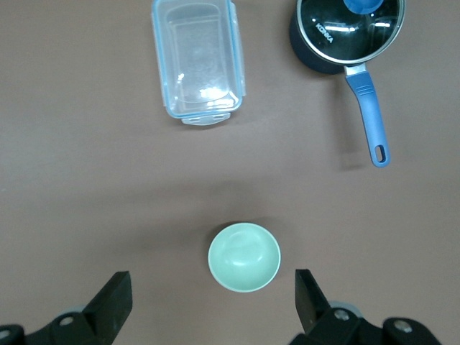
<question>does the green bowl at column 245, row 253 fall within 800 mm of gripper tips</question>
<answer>Yes</answer>
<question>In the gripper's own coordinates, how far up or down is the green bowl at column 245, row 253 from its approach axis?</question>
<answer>144 mm down</answer>
